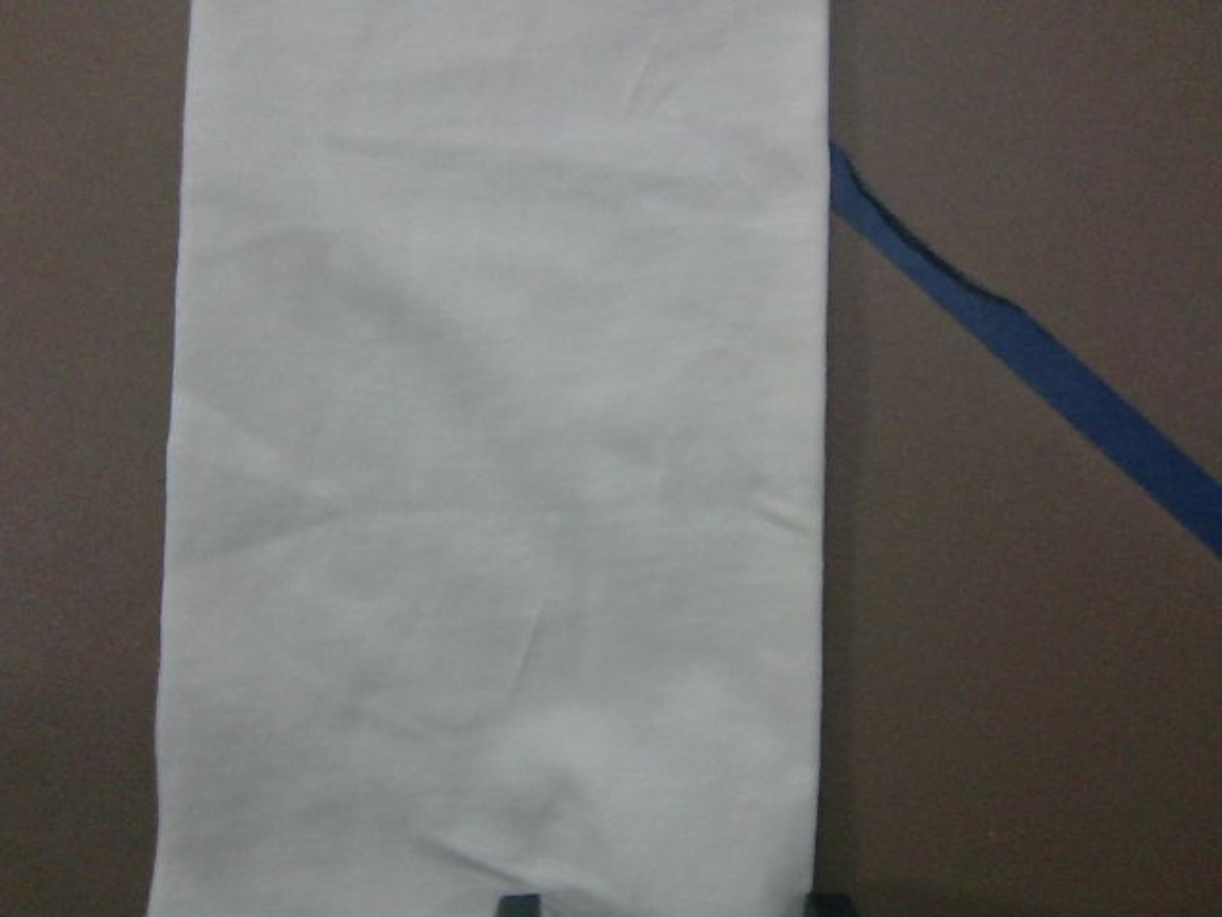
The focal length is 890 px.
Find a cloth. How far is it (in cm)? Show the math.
Position in the image: (489, 619)
Endpoints: (170, 453), (821, 463)
Apparent size = sqrt((821 - 170)^2 + (463 - 453)^2) = 651 px
Actual size ≈ 11.9 cm
Distance from the camera = focal length * actual size / apparent size = 890 * 11.9 / 651 = 16.3 cm
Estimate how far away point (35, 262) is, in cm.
18.1
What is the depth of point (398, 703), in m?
0.155
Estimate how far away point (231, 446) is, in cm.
16.4
